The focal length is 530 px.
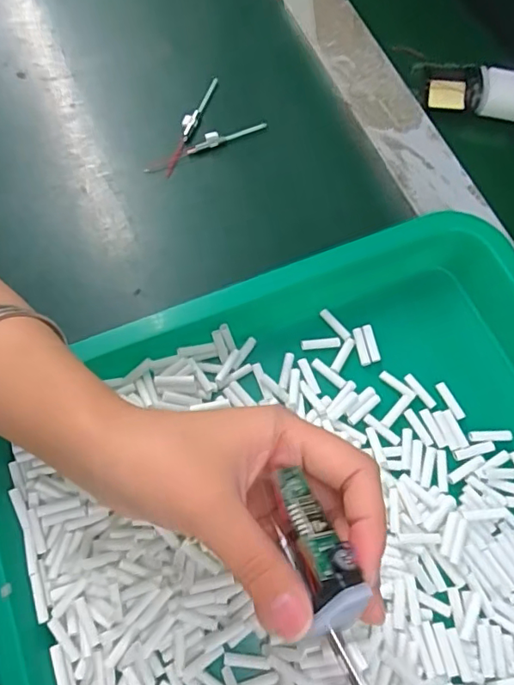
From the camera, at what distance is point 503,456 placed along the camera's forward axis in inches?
11.92

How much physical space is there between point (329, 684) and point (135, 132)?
0.354 m

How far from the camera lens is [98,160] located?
0.362 metres

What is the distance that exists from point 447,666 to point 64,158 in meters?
0.376

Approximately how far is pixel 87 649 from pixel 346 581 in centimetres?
14.9

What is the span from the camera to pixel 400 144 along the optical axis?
386 mm

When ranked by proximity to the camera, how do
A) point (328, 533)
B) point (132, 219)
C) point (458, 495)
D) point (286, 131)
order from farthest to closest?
point (286, 131), point (132, 219), point (458, 495), point (328, 533)

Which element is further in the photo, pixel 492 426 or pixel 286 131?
pixel 286 131

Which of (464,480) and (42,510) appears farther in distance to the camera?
(464,480)

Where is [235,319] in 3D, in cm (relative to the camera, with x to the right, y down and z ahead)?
(-1.3, -1.4, 30.4)

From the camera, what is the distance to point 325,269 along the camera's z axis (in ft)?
1.023

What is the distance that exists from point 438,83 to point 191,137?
0.643 ft

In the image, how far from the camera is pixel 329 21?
430mm

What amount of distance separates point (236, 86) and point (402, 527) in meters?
0.321

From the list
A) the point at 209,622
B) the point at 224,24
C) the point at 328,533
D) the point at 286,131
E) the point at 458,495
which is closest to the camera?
the point at 328,533

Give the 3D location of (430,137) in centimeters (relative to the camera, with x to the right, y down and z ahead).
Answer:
(12.2, -14.7, 39.0)

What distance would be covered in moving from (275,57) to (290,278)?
0.205 meters

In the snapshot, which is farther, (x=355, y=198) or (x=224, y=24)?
(x=224, y=24)

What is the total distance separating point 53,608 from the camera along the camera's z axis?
0.247 m

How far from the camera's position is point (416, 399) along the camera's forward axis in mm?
310

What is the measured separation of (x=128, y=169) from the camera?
361mm

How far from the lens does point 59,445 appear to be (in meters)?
0.205

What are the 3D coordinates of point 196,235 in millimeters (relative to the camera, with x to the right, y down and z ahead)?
(-42, -73, 357)
